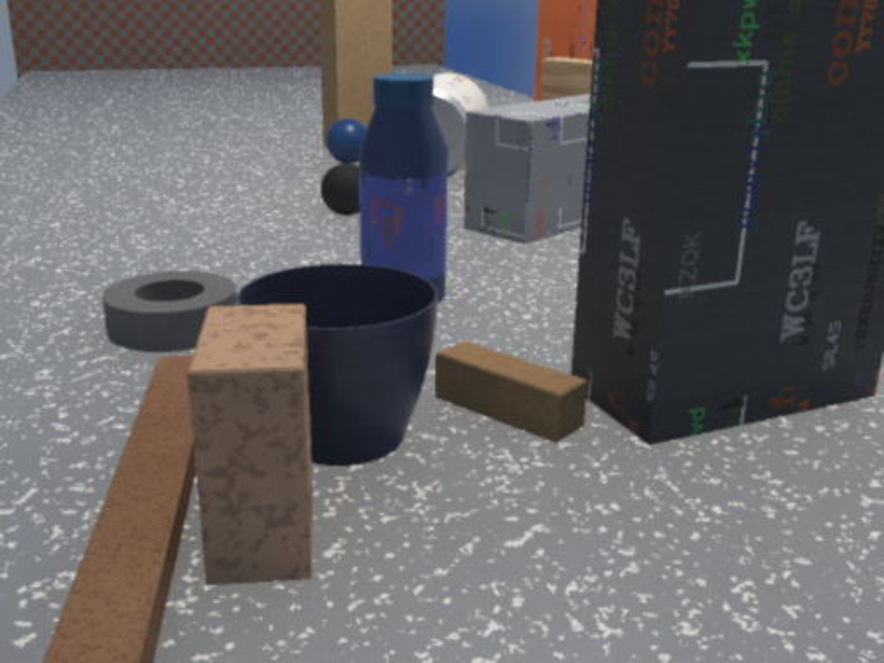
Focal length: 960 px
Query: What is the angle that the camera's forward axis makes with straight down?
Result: 69°
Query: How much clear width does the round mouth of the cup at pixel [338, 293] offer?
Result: 6.8 centimeters
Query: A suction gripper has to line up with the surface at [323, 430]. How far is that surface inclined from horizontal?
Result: 73°
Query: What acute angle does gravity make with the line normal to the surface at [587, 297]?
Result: 90°
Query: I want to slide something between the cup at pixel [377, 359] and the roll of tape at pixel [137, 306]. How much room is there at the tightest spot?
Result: 8.0 centimeters
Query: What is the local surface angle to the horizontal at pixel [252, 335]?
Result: 0°
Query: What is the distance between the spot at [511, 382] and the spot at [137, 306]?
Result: 18.0 centimeters
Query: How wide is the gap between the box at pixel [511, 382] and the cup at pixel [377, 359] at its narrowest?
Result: 1.8 centimeters
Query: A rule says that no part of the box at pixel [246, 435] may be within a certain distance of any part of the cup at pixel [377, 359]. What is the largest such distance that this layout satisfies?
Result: 0.5 centimeters
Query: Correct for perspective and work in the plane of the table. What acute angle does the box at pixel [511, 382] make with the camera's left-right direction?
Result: 40°
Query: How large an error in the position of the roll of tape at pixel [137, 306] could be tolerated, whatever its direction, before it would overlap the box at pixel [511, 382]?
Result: 11.6 centimeters
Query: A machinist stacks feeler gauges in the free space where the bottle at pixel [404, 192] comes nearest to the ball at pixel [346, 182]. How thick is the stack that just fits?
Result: 13.4 centimeters
